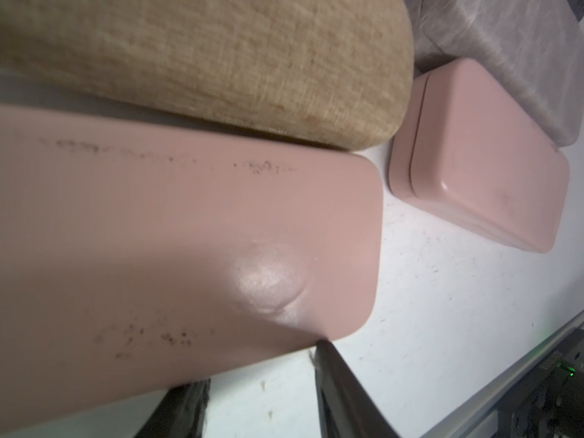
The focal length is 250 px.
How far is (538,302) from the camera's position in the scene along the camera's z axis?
28.0cm

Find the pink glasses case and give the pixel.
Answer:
(147, 235)

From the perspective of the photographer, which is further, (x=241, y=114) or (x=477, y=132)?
(x=477, y=132)

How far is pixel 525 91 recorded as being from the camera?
0.151 metres

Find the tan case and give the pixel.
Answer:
(222, 64)

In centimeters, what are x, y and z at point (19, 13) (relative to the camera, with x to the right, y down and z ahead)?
(-5.4, -3.8, 4.2)

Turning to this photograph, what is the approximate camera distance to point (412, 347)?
0.571 ft

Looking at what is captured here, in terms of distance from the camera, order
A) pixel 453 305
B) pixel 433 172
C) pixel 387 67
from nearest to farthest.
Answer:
pixel 387 67 → pixel 433 172 → pixel 453 305

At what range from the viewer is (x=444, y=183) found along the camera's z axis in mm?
123

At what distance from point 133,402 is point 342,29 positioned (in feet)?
0.458

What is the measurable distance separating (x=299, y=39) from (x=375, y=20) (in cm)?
3.2

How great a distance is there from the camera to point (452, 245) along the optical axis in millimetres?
187

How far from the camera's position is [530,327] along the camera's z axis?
0.276 meters

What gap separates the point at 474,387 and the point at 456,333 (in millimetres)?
65

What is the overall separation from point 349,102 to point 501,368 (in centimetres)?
29.2

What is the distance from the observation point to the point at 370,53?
8.4cm

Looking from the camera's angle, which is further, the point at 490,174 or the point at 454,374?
the point at 454,374

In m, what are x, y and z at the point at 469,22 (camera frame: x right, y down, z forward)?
(0.079, -0.083, 0.119)

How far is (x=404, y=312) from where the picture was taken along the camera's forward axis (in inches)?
6.53
